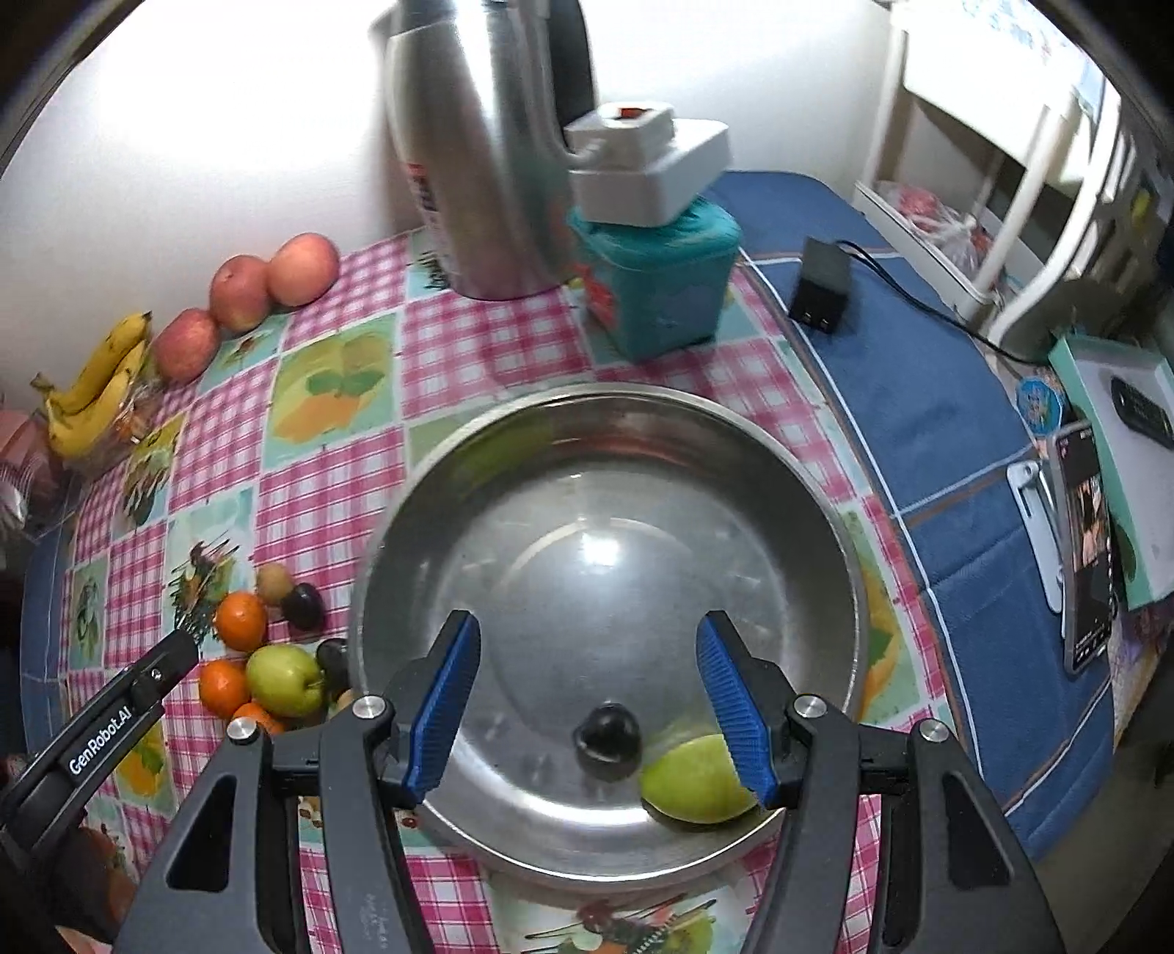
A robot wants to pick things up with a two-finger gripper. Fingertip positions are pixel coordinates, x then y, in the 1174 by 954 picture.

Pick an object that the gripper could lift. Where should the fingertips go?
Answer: [[572, 757], [646, 708]]

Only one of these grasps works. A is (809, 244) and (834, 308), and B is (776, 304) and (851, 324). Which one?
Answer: B

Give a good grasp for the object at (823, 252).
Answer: [[779, 278], [853, 307]]

